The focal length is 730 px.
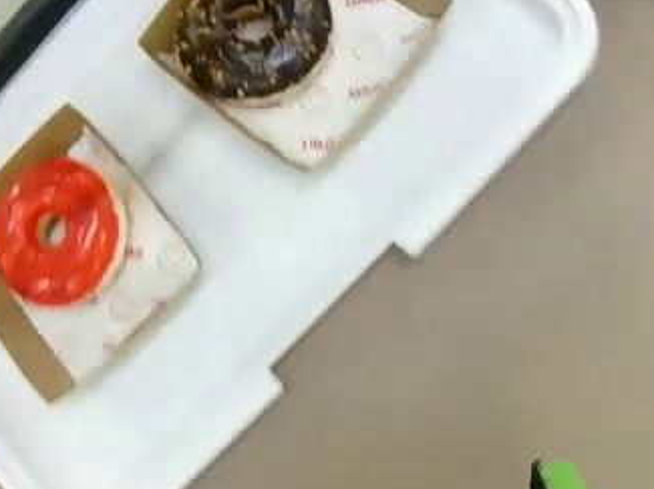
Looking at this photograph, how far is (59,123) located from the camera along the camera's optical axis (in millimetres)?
431

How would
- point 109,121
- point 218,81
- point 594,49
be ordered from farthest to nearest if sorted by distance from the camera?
point 109,121
point 218,81
point 594,49

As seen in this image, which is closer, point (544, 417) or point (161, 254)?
point (544, 417)

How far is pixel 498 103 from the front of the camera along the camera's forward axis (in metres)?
0.406

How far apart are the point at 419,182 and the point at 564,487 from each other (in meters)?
0.301

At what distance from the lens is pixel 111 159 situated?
1.442 ft

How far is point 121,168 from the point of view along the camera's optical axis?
43.5 cm

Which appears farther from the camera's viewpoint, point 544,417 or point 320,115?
point 320,115

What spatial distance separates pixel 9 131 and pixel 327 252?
236 mm

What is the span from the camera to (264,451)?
411 mm

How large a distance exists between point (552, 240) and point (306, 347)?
152 millimetres

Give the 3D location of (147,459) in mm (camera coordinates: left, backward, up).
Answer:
(105, -409, -127)

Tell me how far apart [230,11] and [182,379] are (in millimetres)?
220

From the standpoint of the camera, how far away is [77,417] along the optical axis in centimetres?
42.3

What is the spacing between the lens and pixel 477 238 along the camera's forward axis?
40.6cm

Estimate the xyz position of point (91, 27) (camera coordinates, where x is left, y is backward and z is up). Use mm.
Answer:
(156, -461, 149)

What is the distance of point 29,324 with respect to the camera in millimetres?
432

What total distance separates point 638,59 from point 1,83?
34.7cm

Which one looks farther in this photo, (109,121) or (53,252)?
(109,121)

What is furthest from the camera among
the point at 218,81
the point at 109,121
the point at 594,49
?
the point at 109,121

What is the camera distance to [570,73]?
15.12 inches

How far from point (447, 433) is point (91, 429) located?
0.700ft

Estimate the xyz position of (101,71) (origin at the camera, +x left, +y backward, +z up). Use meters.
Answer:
(0.146, -0.455, 0.115)
